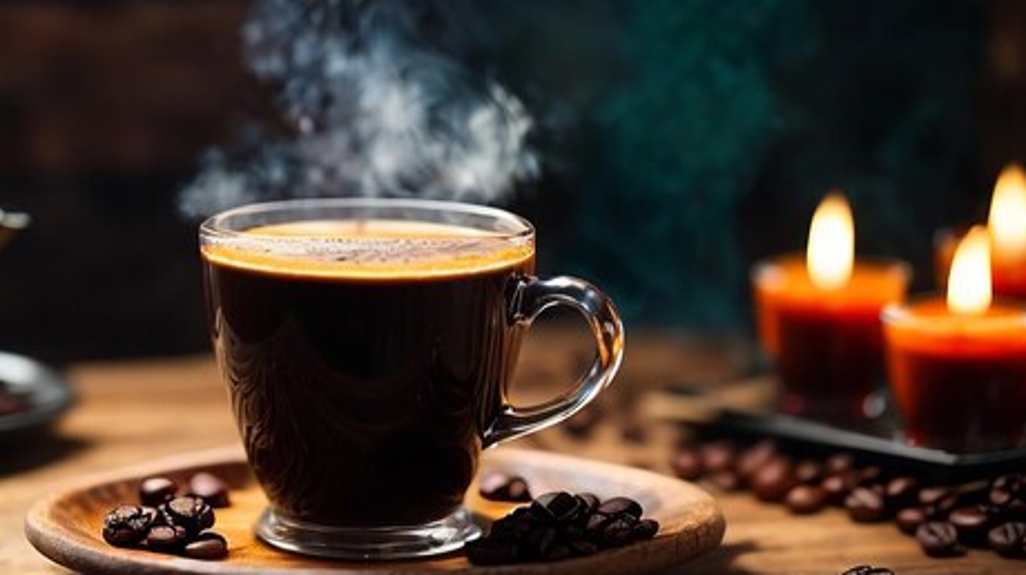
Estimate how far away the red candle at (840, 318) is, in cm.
67.6
